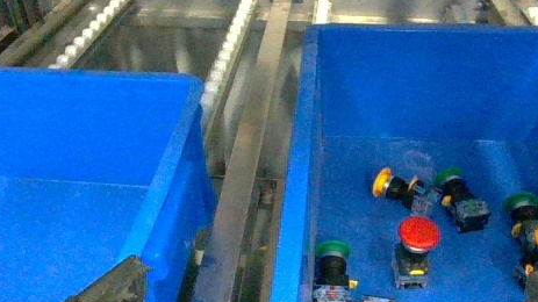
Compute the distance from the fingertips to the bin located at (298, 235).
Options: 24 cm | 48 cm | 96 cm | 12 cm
24 cm
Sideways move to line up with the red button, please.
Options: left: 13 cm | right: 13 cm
right: 13 cm
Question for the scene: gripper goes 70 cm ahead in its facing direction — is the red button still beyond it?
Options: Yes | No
No
